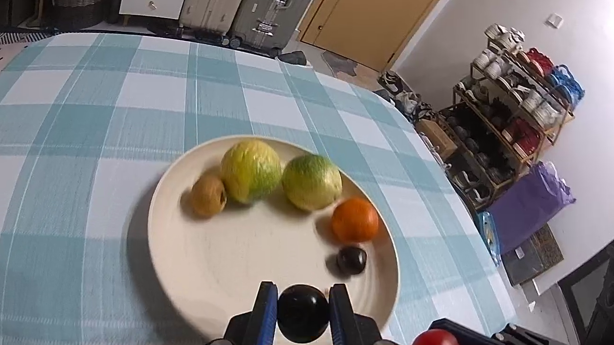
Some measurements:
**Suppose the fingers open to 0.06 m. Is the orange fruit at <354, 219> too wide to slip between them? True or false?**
False.

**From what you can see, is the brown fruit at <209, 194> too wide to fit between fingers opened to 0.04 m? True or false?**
False.

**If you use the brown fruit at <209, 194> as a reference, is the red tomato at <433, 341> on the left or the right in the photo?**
Right.

